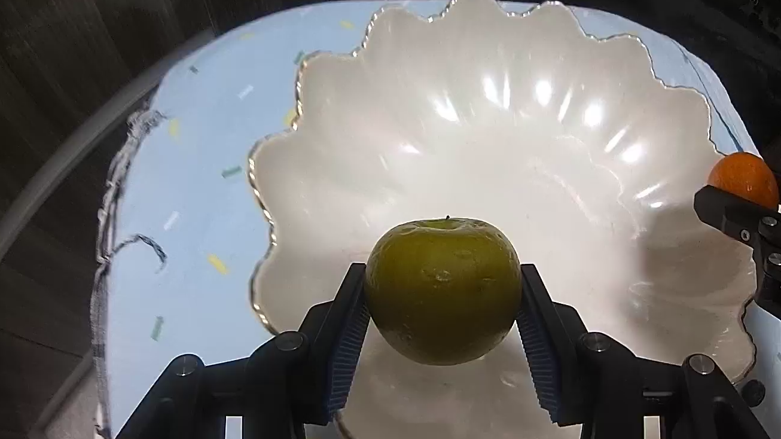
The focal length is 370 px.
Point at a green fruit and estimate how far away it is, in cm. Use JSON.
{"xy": [444, 286], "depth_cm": 9.0}
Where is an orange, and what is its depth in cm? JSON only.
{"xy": [743, 175], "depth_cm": 13.3}
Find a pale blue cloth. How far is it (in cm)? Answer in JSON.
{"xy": [188, 197], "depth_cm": 19.9}
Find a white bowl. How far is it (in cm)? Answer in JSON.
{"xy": [534, 127], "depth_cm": 25.1}
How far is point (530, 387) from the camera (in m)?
0.165
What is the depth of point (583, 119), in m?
0.248
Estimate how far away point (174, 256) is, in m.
0.178
